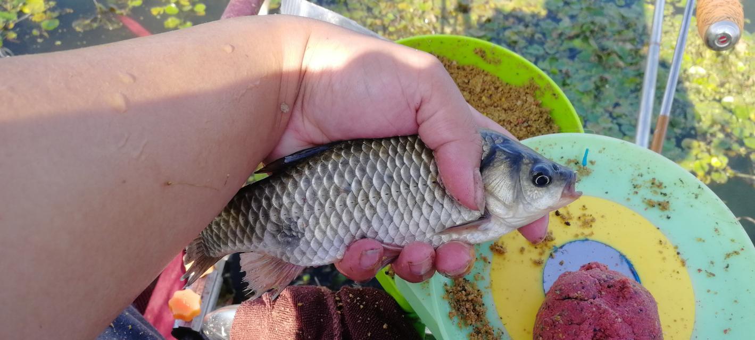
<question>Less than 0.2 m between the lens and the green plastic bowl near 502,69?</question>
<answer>no</answer>
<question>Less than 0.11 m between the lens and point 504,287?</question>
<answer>no</answer>
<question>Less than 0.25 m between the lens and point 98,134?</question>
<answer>yes</answer>
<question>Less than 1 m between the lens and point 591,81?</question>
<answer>yes</answer>
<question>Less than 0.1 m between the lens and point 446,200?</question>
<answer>no</answer>
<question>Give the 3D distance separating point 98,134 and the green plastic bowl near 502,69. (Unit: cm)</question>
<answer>Straight line: 24.1 cm.</answer>
